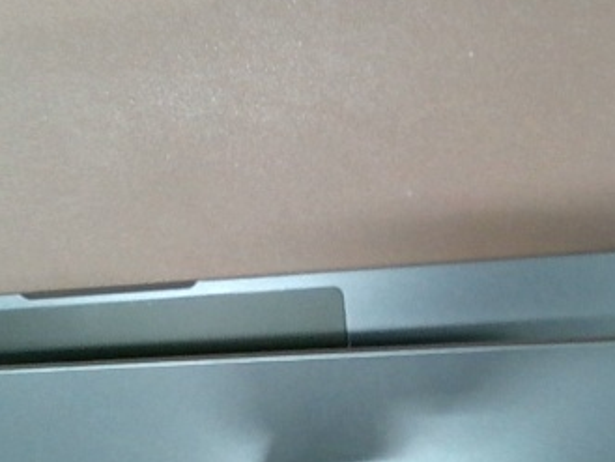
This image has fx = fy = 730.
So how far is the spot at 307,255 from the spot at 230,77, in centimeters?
5.3 cm

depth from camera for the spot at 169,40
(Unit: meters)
0.206 m

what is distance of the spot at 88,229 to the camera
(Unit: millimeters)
215 mm

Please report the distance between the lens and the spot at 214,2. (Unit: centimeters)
20.2 cm

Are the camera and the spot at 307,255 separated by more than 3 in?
Yes

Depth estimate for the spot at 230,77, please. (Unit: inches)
8.0 in

